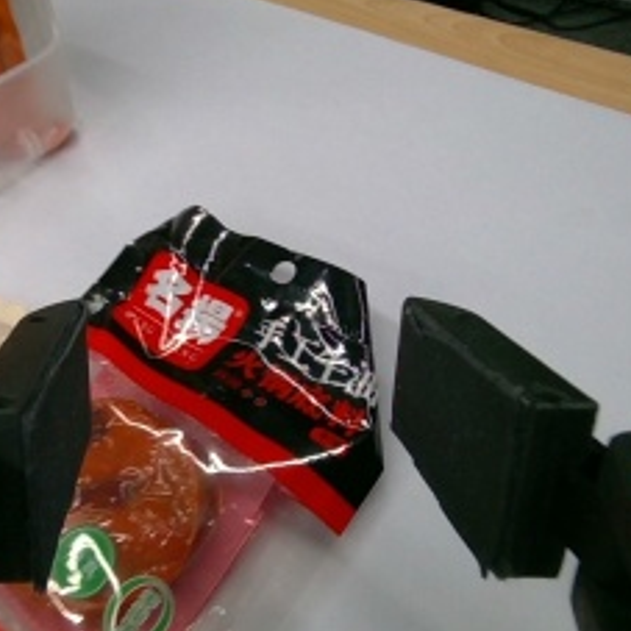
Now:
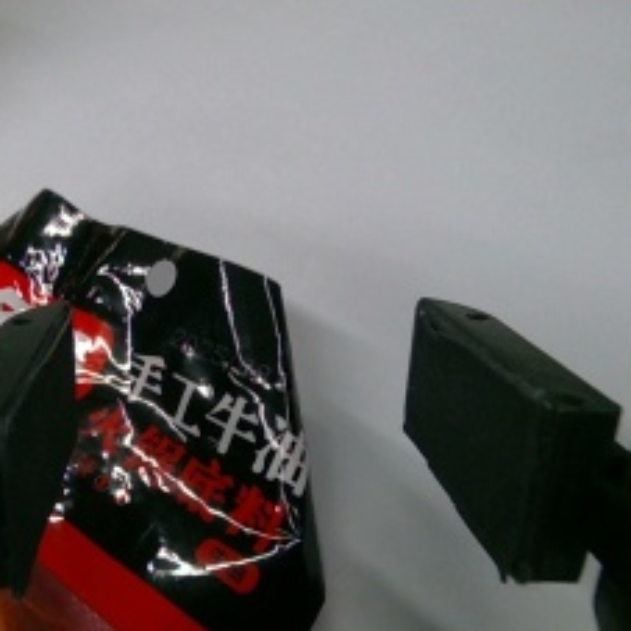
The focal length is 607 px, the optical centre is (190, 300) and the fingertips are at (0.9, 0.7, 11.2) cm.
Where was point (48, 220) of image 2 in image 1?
[198, 226]
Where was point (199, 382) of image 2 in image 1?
[309, 338]
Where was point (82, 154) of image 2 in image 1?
[198, 178]
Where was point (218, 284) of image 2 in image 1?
[324, 280]
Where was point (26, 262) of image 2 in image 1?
[184, 253]
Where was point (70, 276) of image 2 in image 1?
[217, 266]
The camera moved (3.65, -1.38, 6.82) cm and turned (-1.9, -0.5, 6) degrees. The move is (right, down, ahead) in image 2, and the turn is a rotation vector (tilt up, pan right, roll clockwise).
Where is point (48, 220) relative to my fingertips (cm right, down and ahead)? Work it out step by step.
Same point in image 1: (198, 226)
Lens distortion: small
Corrected for the turn = (198, 226) rotated by (1.9, 0.5, -6) degrees = (194, 205)
Parallax in x = 194 - 48 = 146 px
Pixels from centre = 194 - 190 = 4 px
Depth = (focal length · move right - pixels from centre · move ahead) / parallax = (607 · 3.65 - 4 · 6.82) / 146 = (2215.55 - 27.28) / 146 = 2188.27 / 146 = 15.0 cm
Right of the camera = (x - centre x) · depth / focal length = (48 - 190) · 15.0 / 607 = -3.5 cm
Down from the camera = (y - centre y) · depth / focal length = (220 - 300) · 15.0 / 607 = -2.0 cm
Offset = (right, down, depth) - fingertips = (-3.5, -2.0, 15.0) - (0.9, 0.7, 11.2) = (-4.4, -2.7, 3.8) cm
Would the fingertips close on that exact spot? no
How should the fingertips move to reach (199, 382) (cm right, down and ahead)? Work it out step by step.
Same point in image 1: (309, 338)
Lens distortion: small
Corrected for the turn = (309, 338) rotated by (1.9, 0.5, -6) degrees = (317, 305)
Parallax in x = 317 - 199 = 118 px
Pixels from centre = 317 - 190 = 127 px
Depth = (focal length · move right - pixels from centre · move ahead) / parallax = (607 · 3.65 - 127 · 6.82) / 118 = (2215.55 - 866.14) / 118 = 1349.41 / 118 = 11.4 cm
Right of the camera = (x - centre x) · depth / focal length = (199 - 190) · 11.4 / 607 = 0.2 cm
Down from the camera = (y - centre y) · depth / focal length = (382 - 300) · 11.4 / 607 = 1.5 cm
Offset = (right, down, depth) - fingertips = (0.2, 1.5, 11.4) - (0.9, 0.7, 11.2) = (-0.7, 0.8, 0.2) cm
Would the fingertips close on that exact spot? yes
